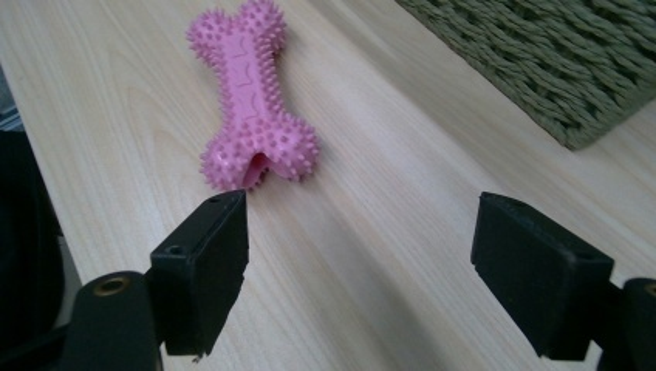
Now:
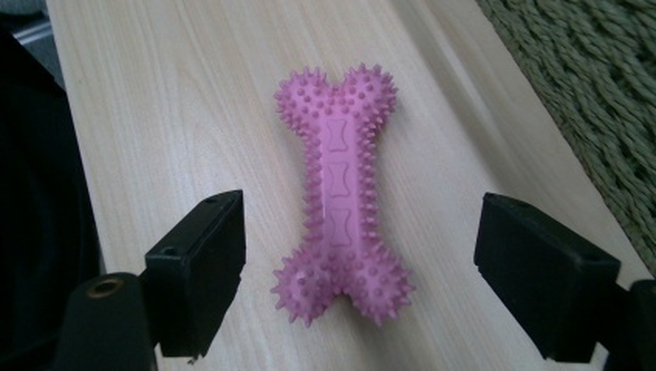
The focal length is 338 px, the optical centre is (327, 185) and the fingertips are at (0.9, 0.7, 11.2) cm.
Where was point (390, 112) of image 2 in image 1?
[281, 29]
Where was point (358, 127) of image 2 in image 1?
[253, 38]
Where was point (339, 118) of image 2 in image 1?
[238, 35]
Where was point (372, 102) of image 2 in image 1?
[262, 20]
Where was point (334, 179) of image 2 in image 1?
[239, 74]
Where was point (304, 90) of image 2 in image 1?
[206, 22]
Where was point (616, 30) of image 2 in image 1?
out of view
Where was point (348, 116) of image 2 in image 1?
[245, 33]
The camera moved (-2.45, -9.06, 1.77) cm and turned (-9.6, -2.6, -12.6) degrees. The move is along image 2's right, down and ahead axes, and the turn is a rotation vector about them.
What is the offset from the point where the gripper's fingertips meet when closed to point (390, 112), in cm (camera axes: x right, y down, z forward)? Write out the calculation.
Match in image 1: (281, 29)
Lens distortion: small
Corrected for the turn = (281, 29) rotated by (9.6, 2.6, 12.6) degrees = (338, -51)
Shift in y = -51 - 112 = -163 px
Pixels from centre = -51 - 185 = -236 px
Depth = (focal length × move down - pixels from centre × move ahead) / shift = (338 × (-9.06) - (-236) × 1.77) / (-163) = (-3062.28 - (-417.72)) / (-163) = -2644.56 / (-163) = 16.2 cm
Right of the camera = (x - centre x) × depth / focal length = (390 - 327) × 16.2 / 338 = 3.0 cm
Down from the camera = (y - centre y) × depth / focal length = (112 - 185) × 16.2 / 338 = -3.5 cm
From the fingertips = (right, down, depth) - fingertips = (3.0, -3.5, 16.2) - (0.9, 0.7, 11.2) = (2.1, -4.2, 5.0) cm
Would closing now pinch that exact spot? no
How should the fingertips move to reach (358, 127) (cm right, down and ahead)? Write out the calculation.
Match in image 1: (253, 38)
Lens distortion: small
Corrected for the turn = (253, 38) rotated by (9.6, 2.6, 12.6) degrees = (306, -46)
Shift in y = -46 - 127 = -173 px
Pixels from centre = -46 - 185 = -231 px
Depth = (focal length × move down - pixels from centre × move ahead) / shift = (338 × (-9.06) - (-231) × 1.77) / (-173) = (-3062.28 - (-408.87)) / (-173) = -2653.41 / (-173) = 15.3 cm
Right of the camera = (x - centre x) × depth / focal length = (358 - 327) × 15.3 / 338 = 1.4 cm
Down from the camera = (y - centre y) × depth / focal length = (127 - 185) × 15.3 / 338 = -2.6 cm
From the fingertips = (right, down, depth) - fingertips = (1.4, -2.6, 15.3) - (0.9, 0.7, 11.2) = (0.5, -3.3, 4.1) cm
Would closing now pinch that exact spot? no
